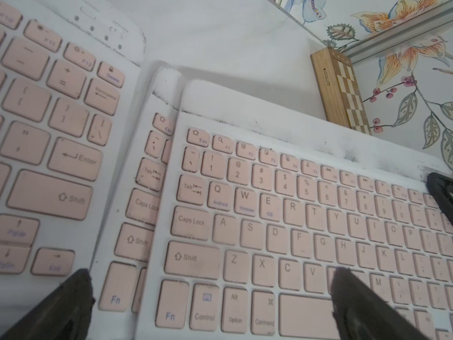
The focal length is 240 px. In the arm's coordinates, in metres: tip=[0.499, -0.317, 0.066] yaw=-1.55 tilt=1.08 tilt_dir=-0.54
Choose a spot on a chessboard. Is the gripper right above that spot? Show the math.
Chessboard: pixel (343, 90)
Where the gripper would land: (169, 277)
Gap right in the picture ≈ 0.297 m
Gap up in the picture ≈ 0.225 m
Picture right, in the arm's axes = (cos(yaw), sin(yaw)) = (cos(-1.55), sin(-1.55)) = (0.021, -1.000)
Picture up, in the arm's axes = (-sin(yaw), cos(yaw)) = (1.000, 0.021)
Move = gap right × picture right + gap up × picture up = 0.297 × (0.021, -1.000) + 0.225 × (1.000, 0.021) = (0.231, -0.292) m
Target = tip + move = (0.499, -0.317) + (0.231, -0.292) = (0.730, -0.609) m
Length of the move = √(0.231² + (-0.292)²) = 0.372 m
Lined up (within 0.02 m)? 0.372 ≥ 0.02, so no
